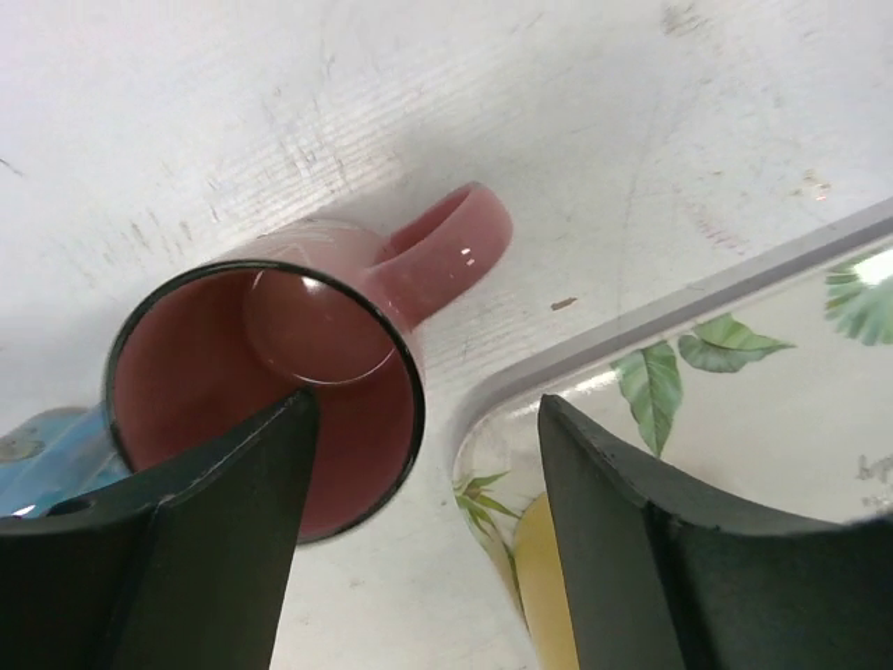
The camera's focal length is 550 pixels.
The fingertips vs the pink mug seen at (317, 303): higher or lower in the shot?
Lower.
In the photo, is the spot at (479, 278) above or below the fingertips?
Above.
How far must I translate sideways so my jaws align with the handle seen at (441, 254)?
0.4 centimeters to the right.
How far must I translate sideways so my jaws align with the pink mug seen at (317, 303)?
5.4 centimeters to the left.
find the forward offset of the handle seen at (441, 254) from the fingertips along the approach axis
About 3.0 centimeters.
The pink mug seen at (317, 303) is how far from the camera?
About 25.1 centimeters.
